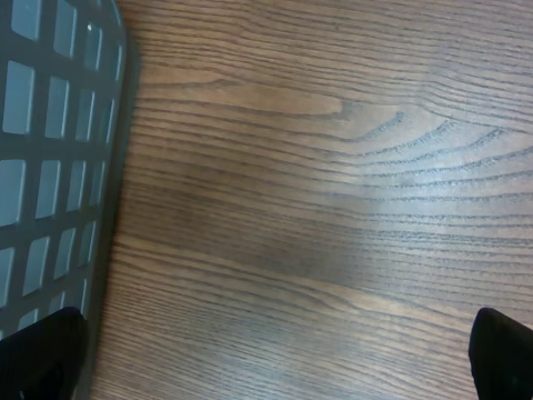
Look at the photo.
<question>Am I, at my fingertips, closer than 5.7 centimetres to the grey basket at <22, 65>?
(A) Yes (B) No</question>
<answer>B</answer>
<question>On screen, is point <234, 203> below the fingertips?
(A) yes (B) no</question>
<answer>B</answer>
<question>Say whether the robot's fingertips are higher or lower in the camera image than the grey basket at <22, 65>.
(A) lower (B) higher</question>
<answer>A</answer>
